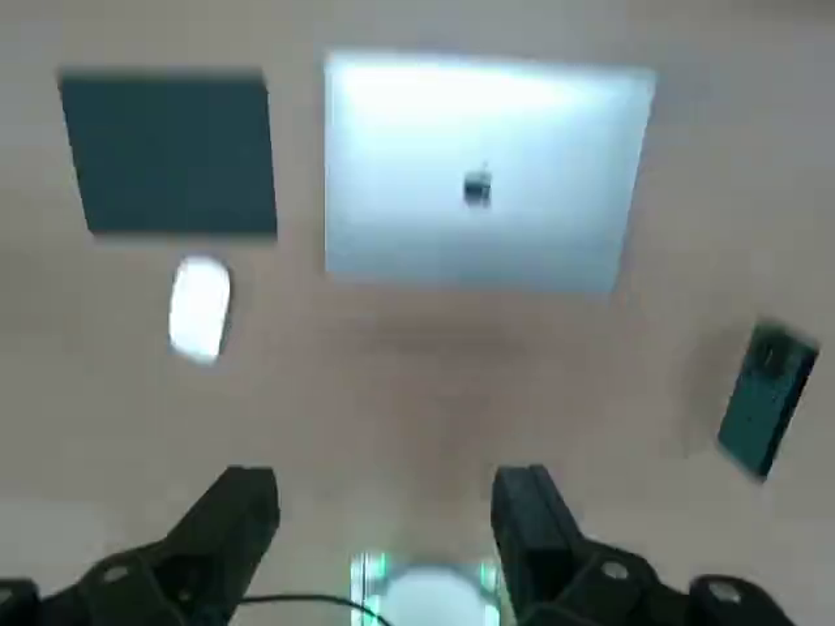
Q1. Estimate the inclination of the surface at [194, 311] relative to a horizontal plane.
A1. 1 degree.

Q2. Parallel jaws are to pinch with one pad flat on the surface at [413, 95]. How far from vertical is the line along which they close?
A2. 1 degree.

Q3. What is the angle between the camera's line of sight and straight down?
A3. 19 degrees.

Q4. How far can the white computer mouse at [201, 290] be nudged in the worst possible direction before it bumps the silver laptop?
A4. 10.4 centimeters.

